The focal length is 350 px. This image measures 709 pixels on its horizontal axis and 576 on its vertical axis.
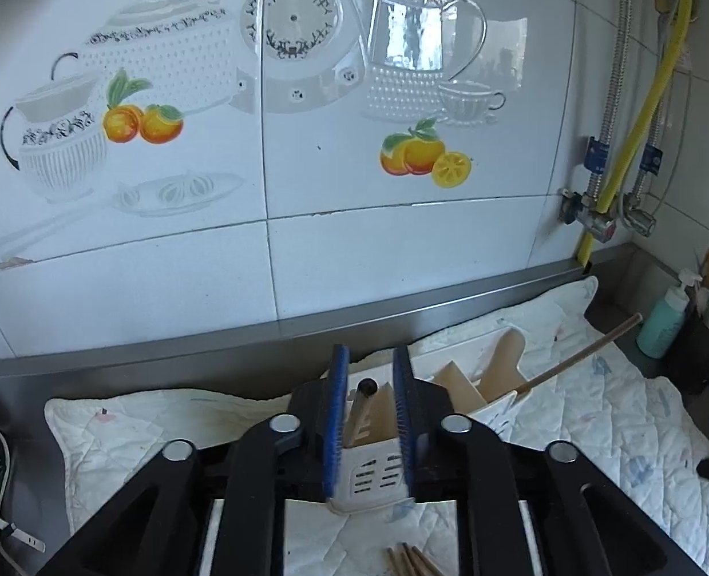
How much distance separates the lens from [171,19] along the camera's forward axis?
168 mm

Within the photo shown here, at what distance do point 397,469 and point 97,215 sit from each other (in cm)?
31.2

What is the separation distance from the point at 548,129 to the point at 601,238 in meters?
0.152

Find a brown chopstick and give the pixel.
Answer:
(364, 400)

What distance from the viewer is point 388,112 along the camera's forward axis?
26.6cm

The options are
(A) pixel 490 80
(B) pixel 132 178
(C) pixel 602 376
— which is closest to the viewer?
(B) pixel 132 178

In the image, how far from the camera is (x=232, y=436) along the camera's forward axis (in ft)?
1.141

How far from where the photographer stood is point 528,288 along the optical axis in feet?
1.408

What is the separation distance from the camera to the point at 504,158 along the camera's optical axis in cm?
33.0

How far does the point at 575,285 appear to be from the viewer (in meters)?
0.451

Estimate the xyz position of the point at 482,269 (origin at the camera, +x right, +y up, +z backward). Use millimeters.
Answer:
(155, 22, -411)

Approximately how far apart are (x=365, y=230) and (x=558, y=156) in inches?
10.19

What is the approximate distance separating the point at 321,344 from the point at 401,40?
29.2 centimetres

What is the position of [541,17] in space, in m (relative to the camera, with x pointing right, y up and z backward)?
(0.189, 0.274, -0.242)

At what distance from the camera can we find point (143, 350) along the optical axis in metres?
0.300

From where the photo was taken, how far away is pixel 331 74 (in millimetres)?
233

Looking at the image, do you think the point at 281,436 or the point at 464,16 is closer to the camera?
the point at 281,436

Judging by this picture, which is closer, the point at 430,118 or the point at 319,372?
the point at 430,118
